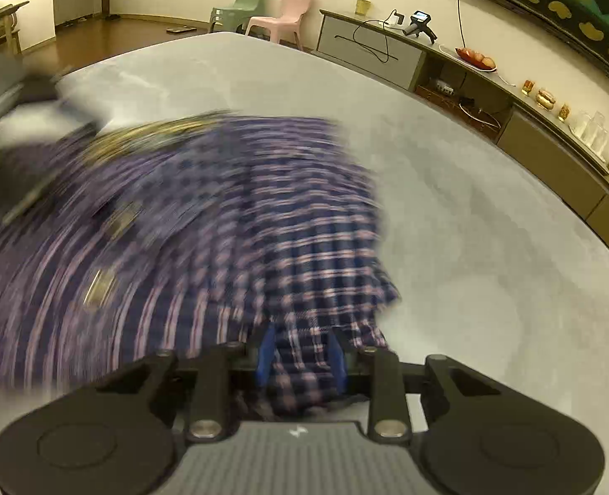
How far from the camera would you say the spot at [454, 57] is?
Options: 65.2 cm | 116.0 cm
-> 116.0 cm
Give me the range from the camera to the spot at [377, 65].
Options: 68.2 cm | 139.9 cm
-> 139.9 cm
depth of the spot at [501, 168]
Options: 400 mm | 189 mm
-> 400 mm
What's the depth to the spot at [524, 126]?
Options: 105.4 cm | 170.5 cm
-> 105.4 cm
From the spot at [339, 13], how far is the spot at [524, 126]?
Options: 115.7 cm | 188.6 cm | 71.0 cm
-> 115.7 cm
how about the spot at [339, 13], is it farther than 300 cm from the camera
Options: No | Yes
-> No
